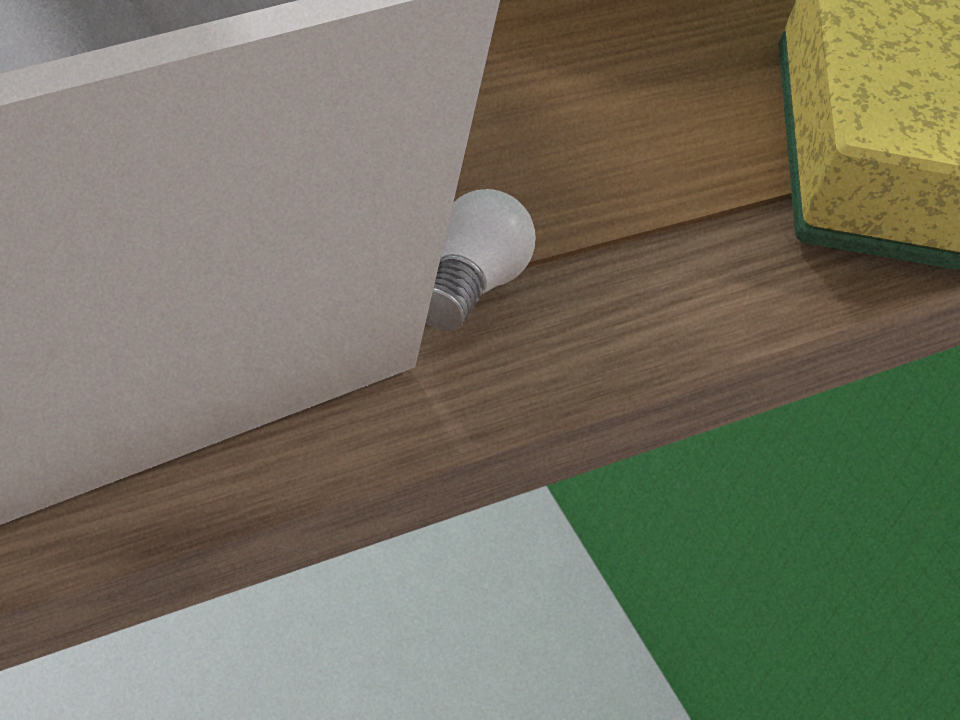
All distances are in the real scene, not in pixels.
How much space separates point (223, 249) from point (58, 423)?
0.05 metres

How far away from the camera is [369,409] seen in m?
0.39

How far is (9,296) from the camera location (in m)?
0.30

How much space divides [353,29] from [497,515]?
1061 mm

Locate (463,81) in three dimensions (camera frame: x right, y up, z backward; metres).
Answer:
(-0.003, 0.057, -0.325)

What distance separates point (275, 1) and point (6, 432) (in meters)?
0.12

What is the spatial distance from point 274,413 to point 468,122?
89 millimetres

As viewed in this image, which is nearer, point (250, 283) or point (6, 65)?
point (250, 283)

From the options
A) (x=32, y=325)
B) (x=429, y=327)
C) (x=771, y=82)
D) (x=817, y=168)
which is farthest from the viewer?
(x=771, y=82)

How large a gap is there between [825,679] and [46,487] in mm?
810

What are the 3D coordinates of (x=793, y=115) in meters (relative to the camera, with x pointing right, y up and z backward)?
(0.094, 0.073, -0.479)

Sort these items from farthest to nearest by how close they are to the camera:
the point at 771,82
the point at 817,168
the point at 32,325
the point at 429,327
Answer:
the point at 771,82
the point at 817,168
the point at 429,327
the point at 32,325

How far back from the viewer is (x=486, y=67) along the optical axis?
1.565 ft

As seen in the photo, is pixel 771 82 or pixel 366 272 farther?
pixel 771 82

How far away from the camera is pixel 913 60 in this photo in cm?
45.5

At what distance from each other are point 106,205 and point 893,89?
0.24 m

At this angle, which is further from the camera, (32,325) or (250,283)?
(250,283)

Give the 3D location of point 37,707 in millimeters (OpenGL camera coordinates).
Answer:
(-321, -252, -1160)

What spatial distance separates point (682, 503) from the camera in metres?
1.17

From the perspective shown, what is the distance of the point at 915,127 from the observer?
1.428ft

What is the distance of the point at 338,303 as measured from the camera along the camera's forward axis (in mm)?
359

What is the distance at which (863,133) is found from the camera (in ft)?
1.41

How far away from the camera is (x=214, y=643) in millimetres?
1217
